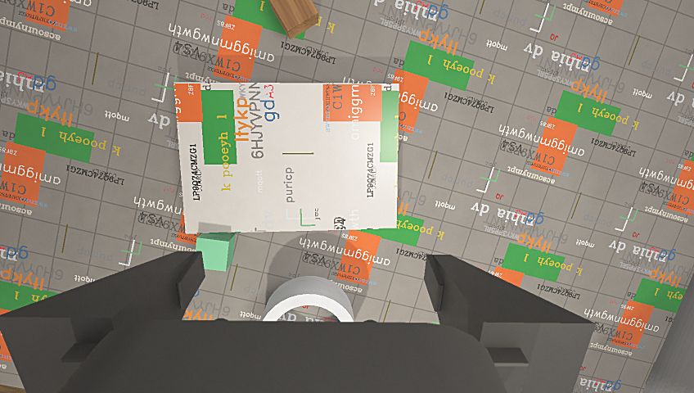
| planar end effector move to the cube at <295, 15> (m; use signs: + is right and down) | -0.032, -0.103 |
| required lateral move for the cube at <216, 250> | left |
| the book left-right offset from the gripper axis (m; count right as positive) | -0.044 |
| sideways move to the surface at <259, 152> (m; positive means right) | -0.072 |
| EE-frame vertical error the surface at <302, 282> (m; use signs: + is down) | 0.154 |
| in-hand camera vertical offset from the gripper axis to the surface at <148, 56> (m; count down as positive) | -0.067 |
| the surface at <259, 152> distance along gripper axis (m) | 0.232 |
